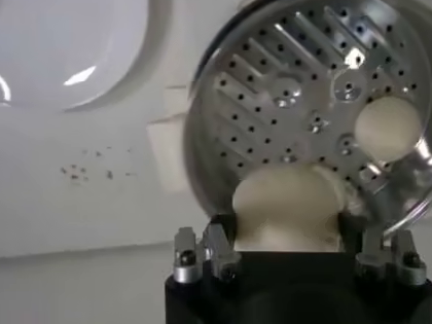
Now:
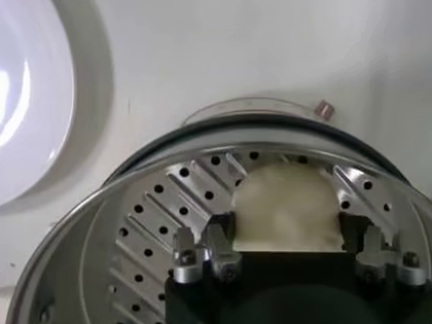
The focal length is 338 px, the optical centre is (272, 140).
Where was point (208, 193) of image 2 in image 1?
[279, 46]
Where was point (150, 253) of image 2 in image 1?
[241, 97]
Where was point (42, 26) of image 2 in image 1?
out of view
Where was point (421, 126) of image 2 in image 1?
out of view
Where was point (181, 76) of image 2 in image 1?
out of view
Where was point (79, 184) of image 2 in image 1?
[153, 75]
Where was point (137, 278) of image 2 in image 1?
[233, 116]
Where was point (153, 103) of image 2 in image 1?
out of view
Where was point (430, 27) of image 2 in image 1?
out of view
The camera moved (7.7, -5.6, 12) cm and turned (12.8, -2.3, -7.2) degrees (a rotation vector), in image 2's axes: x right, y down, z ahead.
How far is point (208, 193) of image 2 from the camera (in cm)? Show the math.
In image 1: (279, 46)
Lens distortion: small
Corrected for the turn = (279, 46) rotated by (-12.8, 2.3, 7.2) degrees = (299, 126)
Disparity in x = 299 − 208 = 91 px
Pixels from centre = 299 − 272 = 27 px
Depth = (focal length × move right − pixels from centre × move ahead) / disparity = (338 × 7.7 − 27 × 12) / 91 = (2602.6 − 324) / 91 = 2278.6 / 91 = 25.0 cm
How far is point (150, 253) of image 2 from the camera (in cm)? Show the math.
In image 1: (241, 97)
Lens distortion: small
Corrected for the turn = (241, 97) rotated by (-12.8, 2.3, 7.2) degrees = (256, 170)
Disparity in x = 256 − 150 = 106 px
Pixels from centre = 256 − 272 = -16 px
Depth = (focal length × move right − pixels from centre × move ahead) / disparity = (338 × 7.7 − (-16) × 12) / 106 = (2602.6 − (-192)) / 106 = 2794.6 / 106 = 26.4 cm
